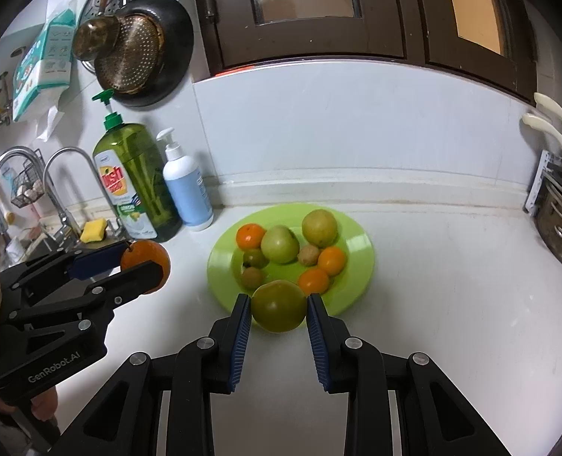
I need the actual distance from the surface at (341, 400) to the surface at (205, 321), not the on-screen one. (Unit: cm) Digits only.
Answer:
17.9
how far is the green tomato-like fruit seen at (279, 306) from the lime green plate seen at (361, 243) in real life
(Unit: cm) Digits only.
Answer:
22.0
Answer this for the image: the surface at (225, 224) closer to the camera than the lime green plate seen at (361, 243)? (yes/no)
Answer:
No
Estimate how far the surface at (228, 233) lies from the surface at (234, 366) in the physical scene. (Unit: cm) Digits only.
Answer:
29.2
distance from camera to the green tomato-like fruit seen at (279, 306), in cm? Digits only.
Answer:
10.5
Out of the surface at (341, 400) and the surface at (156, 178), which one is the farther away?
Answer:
surface at (156, 178)
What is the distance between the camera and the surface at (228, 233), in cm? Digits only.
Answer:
34.9
